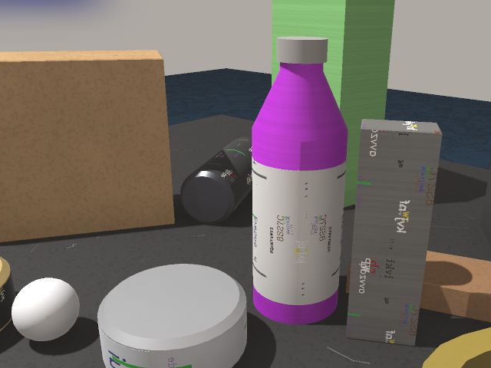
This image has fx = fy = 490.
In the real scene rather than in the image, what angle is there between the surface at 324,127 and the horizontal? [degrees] 65°
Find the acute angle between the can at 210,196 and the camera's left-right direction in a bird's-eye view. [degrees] 73°
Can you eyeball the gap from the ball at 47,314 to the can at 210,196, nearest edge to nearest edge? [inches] 6.2 in
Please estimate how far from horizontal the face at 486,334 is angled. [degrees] 0°
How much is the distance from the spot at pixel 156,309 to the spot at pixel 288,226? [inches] 3.5 in
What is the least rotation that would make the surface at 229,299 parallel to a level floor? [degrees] 0°
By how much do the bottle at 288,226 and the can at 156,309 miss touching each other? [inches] 0.7 in
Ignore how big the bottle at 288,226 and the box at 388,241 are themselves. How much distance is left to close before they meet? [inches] 0.4 in
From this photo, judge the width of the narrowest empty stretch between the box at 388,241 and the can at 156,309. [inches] 2.4 in
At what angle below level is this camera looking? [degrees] 20°
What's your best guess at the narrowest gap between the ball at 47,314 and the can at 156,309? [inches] 0.8 in
